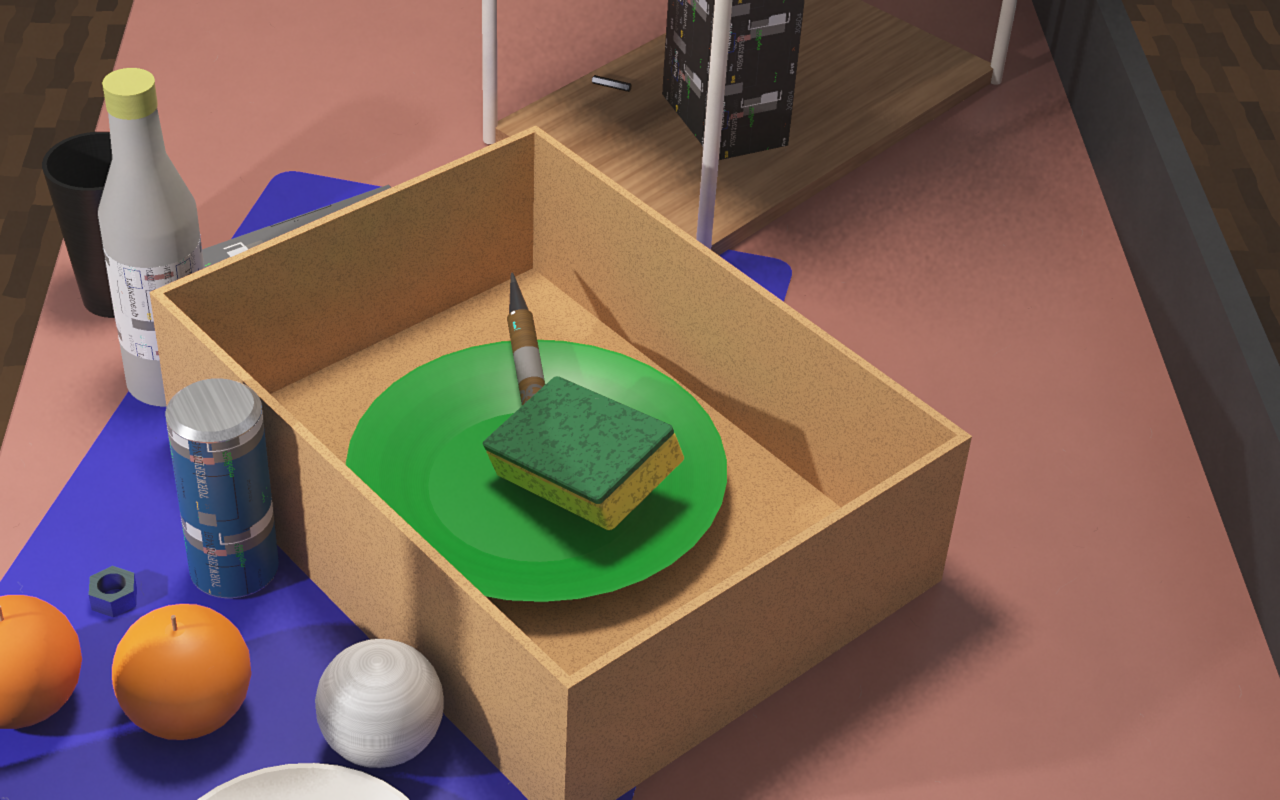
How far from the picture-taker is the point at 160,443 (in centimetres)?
127.8

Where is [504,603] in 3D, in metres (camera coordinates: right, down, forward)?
(-0.081, 0.121, 1.183)

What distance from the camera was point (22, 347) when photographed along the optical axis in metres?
2.520

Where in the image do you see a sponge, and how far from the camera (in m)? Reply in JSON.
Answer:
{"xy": [584, 451], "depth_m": 1.202}

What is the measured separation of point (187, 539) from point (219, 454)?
8.3cm

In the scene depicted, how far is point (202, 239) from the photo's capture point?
1.444 metres

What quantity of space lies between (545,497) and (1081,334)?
0.429m

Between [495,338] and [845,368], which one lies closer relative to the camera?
[845,368]

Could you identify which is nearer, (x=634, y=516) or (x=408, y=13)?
(x=634, y=516)

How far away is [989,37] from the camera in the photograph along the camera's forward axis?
1.707 m

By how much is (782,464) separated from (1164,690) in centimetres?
27.9

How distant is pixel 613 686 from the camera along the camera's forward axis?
1.014 meters

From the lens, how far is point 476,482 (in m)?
1.254

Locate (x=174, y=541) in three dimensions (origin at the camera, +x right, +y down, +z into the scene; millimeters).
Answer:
(-285, 87, 1213)

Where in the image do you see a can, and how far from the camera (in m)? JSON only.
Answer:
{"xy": [223, 487], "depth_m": 1.115}

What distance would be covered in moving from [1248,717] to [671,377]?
0.433 m

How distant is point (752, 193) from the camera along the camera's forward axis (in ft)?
4.891

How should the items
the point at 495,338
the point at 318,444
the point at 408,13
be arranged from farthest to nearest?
the point at 408,13, the point at 495,338, the point at 318,444

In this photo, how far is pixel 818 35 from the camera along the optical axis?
65.60 inches
